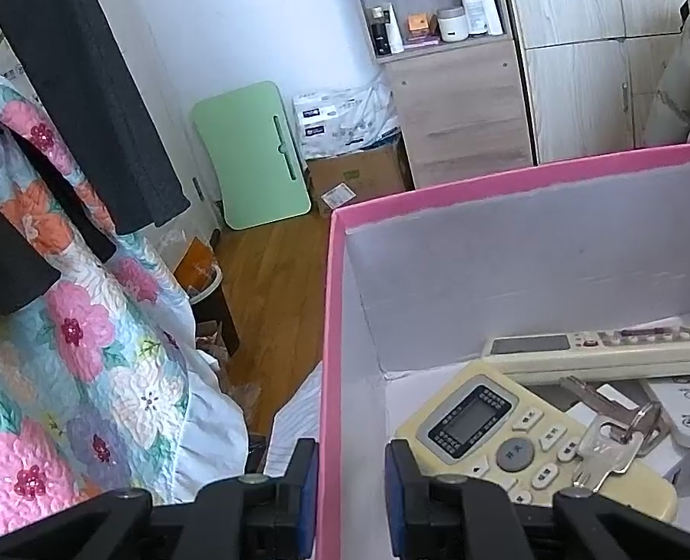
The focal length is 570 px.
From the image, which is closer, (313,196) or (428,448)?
(428,448)

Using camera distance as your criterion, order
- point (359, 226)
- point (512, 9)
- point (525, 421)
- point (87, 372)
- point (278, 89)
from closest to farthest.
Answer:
point (525, 421) < point (359, 226) < point (87, 372) < point (512, 9) < point (278, 89)

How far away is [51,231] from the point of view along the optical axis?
852mm

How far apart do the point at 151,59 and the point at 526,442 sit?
2.211m

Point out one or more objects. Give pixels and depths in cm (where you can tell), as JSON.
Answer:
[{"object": "pink box", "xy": [496, 183]}, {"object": "remotes", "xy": [527, 452], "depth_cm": 20.9}]

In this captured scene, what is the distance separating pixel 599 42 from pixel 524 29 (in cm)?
27.0

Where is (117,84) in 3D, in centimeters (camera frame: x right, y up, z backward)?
(-32.6, 28.5, -75.0)

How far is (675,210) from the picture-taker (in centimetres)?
26.6

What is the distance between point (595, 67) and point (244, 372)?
4.970 feet

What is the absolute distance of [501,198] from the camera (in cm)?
26.9

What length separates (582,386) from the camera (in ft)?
0.809

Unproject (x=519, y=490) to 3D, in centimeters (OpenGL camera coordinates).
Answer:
(6.6, -7.9, -19.9)

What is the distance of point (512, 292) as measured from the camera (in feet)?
0.968

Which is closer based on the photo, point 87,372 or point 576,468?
point 576,468

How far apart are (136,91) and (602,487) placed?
0.796m

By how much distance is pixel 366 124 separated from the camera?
2074 millimetres

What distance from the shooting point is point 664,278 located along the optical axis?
28.7 centimetres

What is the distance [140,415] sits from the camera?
3.040 feet
